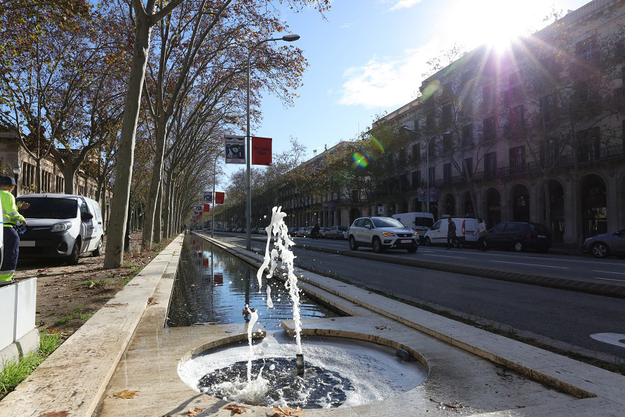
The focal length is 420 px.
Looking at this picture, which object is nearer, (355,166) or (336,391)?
(336,391)

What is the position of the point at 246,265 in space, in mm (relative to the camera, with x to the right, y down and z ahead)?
(-2151, 1842, 13844)

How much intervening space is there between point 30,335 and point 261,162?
15737 millimetres

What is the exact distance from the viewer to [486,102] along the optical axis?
3888 cm

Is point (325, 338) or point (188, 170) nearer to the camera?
point (325, 338)

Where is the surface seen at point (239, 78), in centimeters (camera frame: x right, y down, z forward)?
(-398, -706, 2316)

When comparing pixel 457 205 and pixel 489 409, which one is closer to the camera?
pixel 489 409

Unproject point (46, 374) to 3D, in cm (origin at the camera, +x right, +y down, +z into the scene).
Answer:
(-193, 120, 308)

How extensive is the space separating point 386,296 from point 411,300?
423 mm

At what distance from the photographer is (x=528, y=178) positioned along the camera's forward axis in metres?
33.7

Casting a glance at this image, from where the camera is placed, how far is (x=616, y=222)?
27.6 meters

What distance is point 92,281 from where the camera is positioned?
8203mm

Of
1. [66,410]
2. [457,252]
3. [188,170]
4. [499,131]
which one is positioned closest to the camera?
[66,410]

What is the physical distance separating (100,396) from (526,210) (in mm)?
38107

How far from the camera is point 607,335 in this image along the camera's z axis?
5.05m

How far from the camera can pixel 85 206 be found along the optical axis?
12227 mm

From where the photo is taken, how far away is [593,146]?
28688mm

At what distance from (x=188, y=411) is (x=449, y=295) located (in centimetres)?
639

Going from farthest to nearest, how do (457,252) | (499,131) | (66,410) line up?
(499,131)
(457,252)
(66,410)

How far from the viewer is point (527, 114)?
108 ft

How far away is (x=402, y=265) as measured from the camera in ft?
46.0

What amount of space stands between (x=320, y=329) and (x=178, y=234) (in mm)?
61988

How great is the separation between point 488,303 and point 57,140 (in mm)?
24930
